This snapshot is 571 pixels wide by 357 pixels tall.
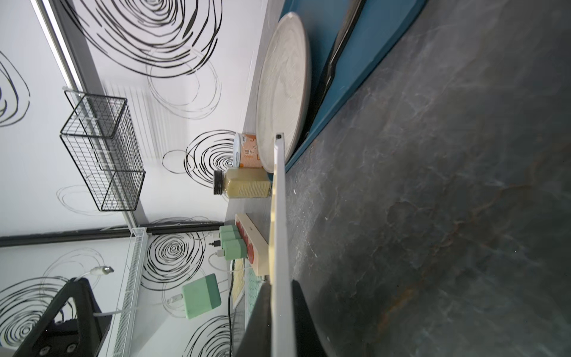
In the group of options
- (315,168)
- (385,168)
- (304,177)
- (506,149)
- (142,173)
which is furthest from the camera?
(142,173)

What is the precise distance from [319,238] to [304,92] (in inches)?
5.94

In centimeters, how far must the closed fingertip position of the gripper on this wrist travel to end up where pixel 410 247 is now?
9.2

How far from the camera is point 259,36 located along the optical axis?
1.682ft

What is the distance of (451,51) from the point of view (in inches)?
4.38

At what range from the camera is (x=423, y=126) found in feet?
0.41

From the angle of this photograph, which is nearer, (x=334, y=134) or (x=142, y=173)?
(x=334, y=134)

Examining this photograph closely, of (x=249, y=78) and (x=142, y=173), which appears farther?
(x=142, y=173)

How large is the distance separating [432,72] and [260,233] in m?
0.40

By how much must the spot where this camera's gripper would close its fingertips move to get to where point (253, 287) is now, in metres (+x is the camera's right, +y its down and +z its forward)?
(-0.062, 0.194, 0.380)

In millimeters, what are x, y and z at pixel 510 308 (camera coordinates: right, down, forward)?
(102, 54, 88)

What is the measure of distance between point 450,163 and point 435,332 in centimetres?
9.1

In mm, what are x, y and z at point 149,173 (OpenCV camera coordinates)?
(-507, -16, 776)

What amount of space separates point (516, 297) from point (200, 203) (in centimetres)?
102.0

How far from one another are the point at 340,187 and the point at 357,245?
0.171 feet

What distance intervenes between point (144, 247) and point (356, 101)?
1.07 metres

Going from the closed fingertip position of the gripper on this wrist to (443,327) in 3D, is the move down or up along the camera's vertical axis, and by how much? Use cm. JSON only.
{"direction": "down", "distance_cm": 2.7}

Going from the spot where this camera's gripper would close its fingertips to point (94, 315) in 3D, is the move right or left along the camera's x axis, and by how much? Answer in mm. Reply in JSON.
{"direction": "left", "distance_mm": 217}

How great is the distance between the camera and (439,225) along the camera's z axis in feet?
0.38

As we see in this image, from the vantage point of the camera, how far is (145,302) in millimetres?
821

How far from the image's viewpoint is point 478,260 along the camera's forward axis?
0.324ft

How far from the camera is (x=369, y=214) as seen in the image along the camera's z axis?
0.532ft

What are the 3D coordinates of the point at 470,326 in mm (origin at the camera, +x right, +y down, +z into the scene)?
(97, 70, 101)

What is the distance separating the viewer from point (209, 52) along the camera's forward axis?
520 mm

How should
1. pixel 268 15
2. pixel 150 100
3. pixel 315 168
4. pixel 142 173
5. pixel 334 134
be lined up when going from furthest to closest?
pixel 142 173 > pixel 150 100 > pixel 268 15 > pixel 315 168 > pixel 334 134

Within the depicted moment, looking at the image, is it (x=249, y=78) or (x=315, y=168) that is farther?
(x=249, y=78)

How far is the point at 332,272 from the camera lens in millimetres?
203
